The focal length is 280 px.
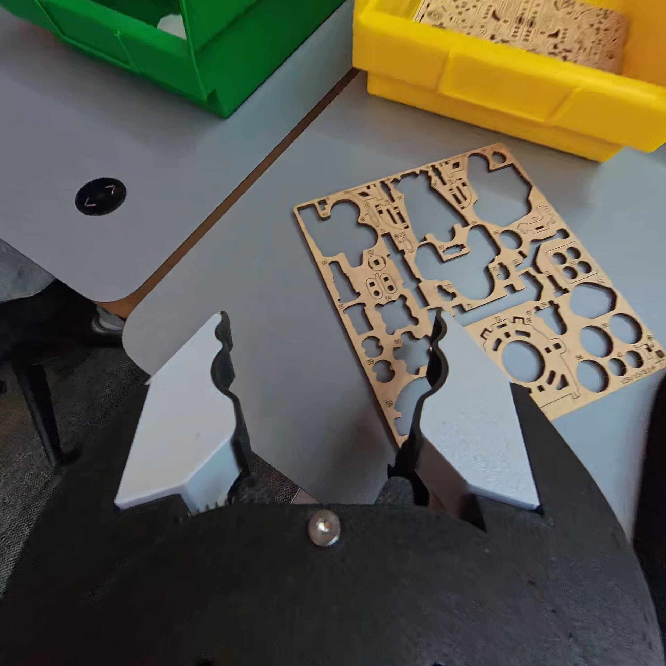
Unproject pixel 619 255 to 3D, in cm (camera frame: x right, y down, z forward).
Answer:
(18.9, -5.1, 18.4)

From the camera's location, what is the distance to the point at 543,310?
17.1 cm

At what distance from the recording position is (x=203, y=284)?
0.17 meters

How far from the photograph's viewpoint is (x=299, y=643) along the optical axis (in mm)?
38

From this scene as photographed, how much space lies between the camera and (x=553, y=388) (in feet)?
0.51

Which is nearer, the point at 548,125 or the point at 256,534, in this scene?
the point at 256,534

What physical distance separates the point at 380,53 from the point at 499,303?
0.590 feet

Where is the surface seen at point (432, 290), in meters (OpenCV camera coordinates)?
(0.061, -0.026, 0.172)

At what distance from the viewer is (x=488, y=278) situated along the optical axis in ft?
0.58

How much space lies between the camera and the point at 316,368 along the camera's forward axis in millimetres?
158

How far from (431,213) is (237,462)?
0.19 metres

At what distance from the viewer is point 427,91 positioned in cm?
20.2

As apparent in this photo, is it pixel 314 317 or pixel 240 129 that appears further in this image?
pixel 240 129

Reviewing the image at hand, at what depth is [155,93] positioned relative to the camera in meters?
0.23

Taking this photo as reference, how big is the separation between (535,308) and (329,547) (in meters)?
0.18

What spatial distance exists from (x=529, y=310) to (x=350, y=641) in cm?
18.3

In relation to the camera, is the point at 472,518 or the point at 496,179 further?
the point at 496,179
